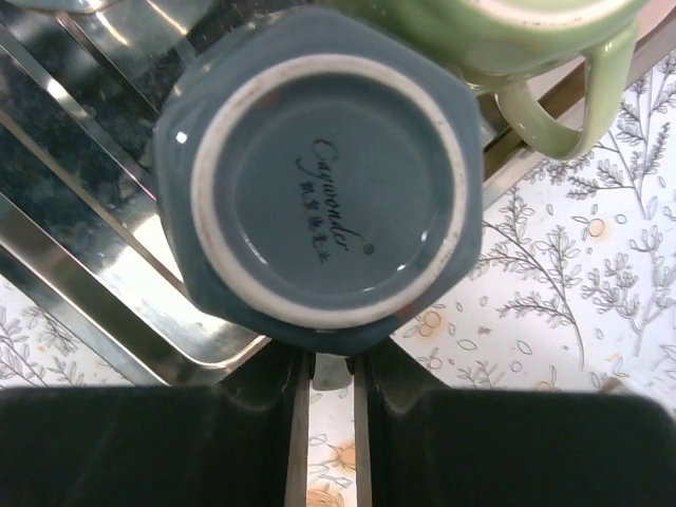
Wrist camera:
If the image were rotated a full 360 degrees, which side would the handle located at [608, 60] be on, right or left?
right
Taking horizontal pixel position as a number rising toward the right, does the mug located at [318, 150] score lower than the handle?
yes
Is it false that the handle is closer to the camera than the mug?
yes
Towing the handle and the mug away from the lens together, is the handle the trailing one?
no
